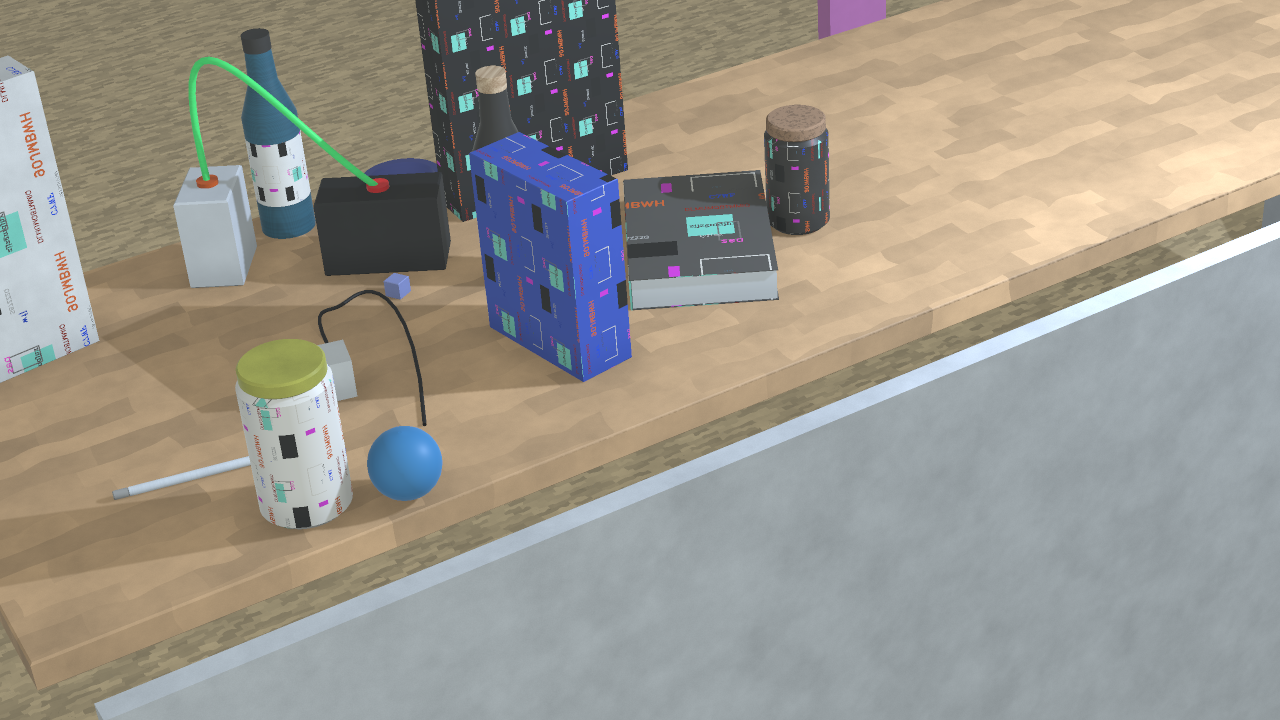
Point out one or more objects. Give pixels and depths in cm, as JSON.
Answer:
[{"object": "box", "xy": [552, 254], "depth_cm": 191.4}, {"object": "pen", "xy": [181, 478], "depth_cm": 186.0}]

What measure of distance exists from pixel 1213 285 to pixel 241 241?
1.019m

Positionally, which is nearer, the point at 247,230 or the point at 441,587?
the point at 441,587

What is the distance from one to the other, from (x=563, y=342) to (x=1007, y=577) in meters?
0.498

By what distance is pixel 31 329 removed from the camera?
203.2 cm

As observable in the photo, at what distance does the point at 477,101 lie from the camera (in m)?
2.196

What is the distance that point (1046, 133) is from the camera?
234.8 centimetres

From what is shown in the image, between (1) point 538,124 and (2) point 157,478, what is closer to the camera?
(2) point 157,478

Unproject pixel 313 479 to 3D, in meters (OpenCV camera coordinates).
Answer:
(-0.283, 0.103, 1.762)

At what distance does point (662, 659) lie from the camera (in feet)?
5.037

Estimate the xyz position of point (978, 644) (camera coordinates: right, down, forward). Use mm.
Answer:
(288, 242, 1734)

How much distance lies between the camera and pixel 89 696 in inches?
104.57

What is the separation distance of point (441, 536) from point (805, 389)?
63.3 cm

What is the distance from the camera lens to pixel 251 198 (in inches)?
150.75

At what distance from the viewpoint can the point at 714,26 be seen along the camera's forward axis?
172.18 inches

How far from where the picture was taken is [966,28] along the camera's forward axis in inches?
102.89

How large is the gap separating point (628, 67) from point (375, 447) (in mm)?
2534
